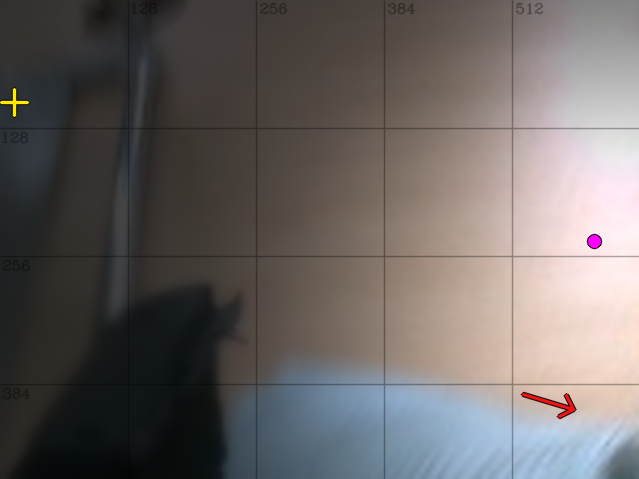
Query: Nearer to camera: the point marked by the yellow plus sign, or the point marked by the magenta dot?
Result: point marked by the magenta dot
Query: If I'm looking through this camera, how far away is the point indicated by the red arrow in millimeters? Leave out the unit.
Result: 204
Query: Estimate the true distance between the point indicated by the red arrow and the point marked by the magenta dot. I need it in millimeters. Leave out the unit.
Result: 58
